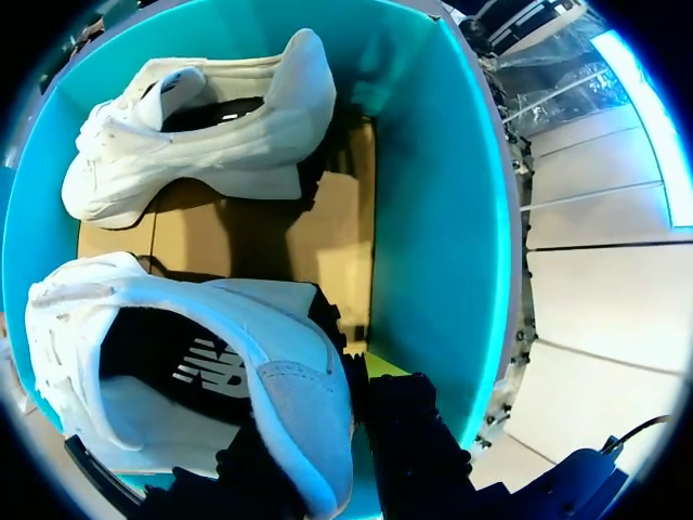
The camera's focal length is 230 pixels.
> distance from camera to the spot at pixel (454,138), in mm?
92 millimetres, roughly.
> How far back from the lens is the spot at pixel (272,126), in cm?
About 10.0 centimetres.
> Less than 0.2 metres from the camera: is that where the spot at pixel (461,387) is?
yes
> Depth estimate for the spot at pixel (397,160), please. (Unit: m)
It's 0.158 metres away.
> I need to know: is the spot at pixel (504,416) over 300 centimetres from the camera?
no
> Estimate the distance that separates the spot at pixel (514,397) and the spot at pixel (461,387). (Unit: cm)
It's about 192.5 centimetres.
